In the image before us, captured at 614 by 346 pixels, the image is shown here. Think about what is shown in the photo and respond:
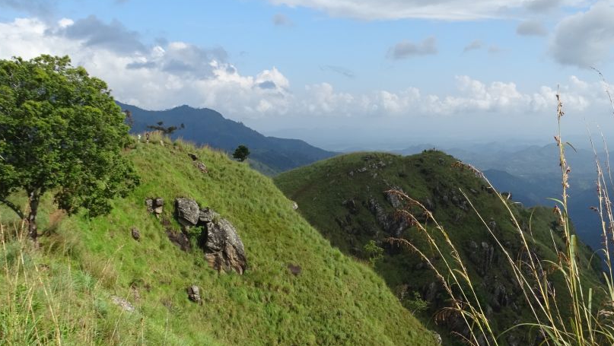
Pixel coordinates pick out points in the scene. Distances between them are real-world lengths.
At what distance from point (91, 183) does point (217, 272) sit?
430 inches

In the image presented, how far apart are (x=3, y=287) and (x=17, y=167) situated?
12253 mm

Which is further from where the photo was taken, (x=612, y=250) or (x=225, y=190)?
(x=225, y=190)

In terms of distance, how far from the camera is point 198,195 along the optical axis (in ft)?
105

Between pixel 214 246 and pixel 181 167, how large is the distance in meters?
8.76

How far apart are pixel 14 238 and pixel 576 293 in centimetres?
1568

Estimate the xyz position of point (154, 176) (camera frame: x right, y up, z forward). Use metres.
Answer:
(-10.54, -0.26, 30.41)

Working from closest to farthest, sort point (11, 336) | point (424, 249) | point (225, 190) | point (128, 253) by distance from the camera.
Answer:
point (11, 336) < point (128, 253) < point (225, 190) < point (424, 249)

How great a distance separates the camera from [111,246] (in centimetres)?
2321

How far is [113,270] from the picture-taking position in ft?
40.5

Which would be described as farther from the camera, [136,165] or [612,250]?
[136,165]

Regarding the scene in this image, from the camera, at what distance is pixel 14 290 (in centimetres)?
573

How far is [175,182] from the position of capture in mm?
31088

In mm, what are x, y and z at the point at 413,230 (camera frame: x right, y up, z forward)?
(19443, -10511, 77842)

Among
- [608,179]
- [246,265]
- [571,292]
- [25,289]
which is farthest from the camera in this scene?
[246,265]

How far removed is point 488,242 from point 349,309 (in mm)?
57611

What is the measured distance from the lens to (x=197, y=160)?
36876mm

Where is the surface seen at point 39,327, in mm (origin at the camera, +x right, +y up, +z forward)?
(-3491, -2017, 5828)

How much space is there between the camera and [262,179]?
1584 inches

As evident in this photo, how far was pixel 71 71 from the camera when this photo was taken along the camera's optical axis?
785 inches

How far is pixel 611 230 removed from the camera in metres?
3.48

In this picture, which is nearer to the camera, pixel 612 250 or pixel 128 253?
pixel 612 250

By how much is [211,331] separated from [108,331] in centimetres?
1568
